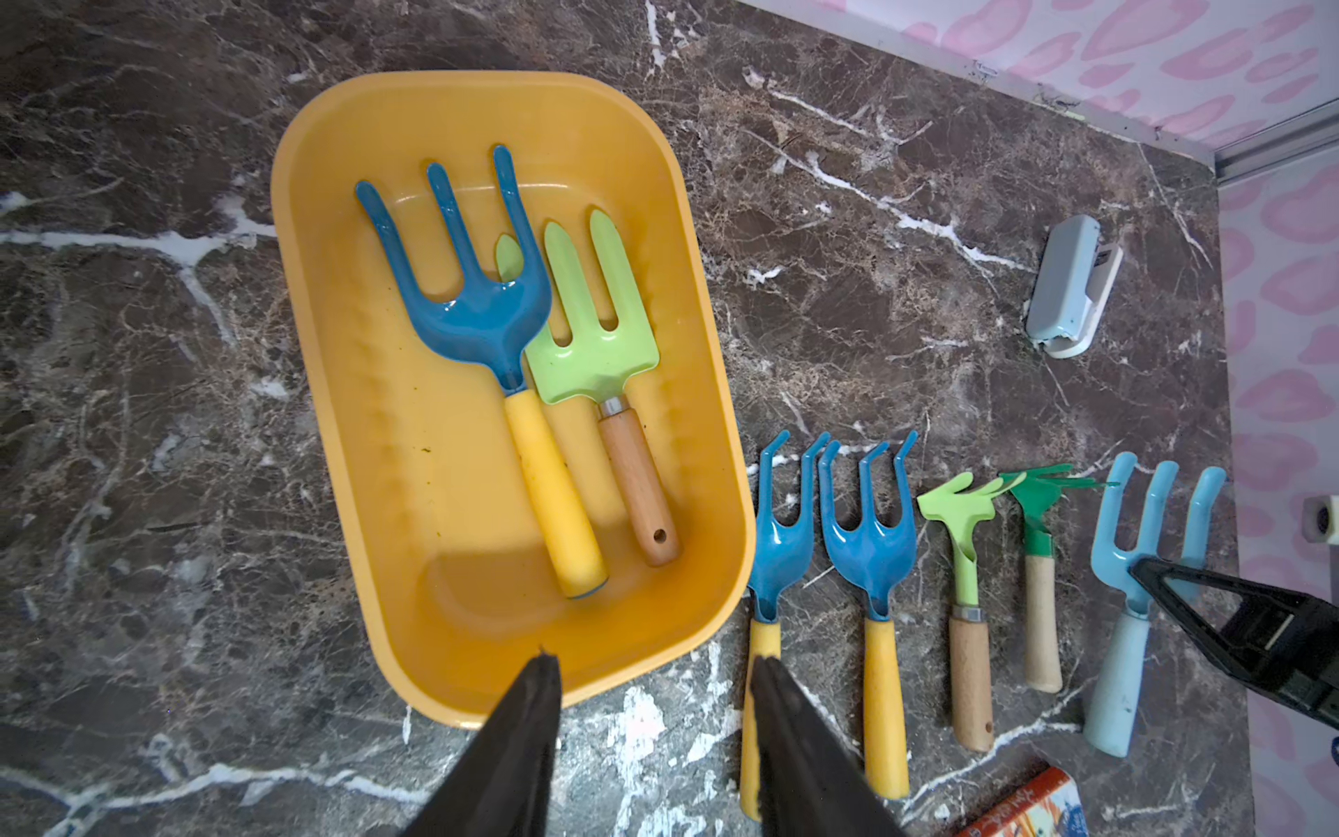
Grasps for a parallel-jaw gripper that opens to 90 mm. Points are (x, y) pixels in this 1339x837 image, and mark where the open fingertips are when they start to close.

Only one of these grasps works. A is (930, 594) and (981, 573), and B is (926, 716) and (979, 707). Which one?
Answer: A

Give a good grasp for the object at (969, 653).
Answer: [[929, 577], [981, 577]]

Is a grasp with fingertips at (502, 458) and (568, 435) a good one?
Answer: Yes

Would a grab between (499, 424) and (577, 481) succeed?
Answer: No

